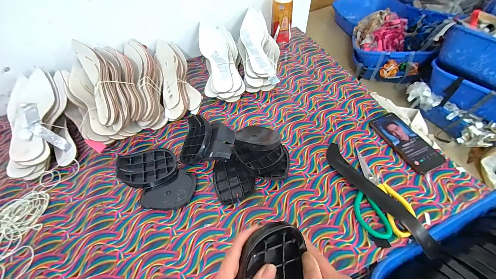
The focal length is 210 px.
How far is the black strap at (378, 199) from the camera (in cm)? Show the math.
Opposite edges: (327, 148), (438, 252)
Physical size parallel to the image plane: about 31.9 cm
Size in the image = sqrt((438 - 327)^2 + (252 - 148)^2) = 152 px
Distance from the camera = focal length * physical size / size in the image = 210 * 31.9 / 152 = 44.1 cm
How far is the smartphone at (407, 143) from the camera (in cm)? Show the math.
Opposite edges: (377, 117), (434, 169)
Physical size parallel to the image plane: about 18.1 cm
Size in the image = sqrt((434 - 377)^2 + (169 - 117)^2) = 77 px
Distance from the camera = focal length * physical size / size in the image = 210 * 18.1 / 77 = 49.4 cm
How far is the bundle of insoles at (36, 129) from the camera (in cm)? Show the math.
Opposite edges: (37, 67), (36, 178)
Physical size parallel to the image plane: about 28.2 cm
Size in the image = sqrt((37 - 36)^2 + (178 - 67)^2) = 111 px
Distance from the camera = focal length * physical size / size in the image = 210 * 28.2 / 111 = 53.4 cm
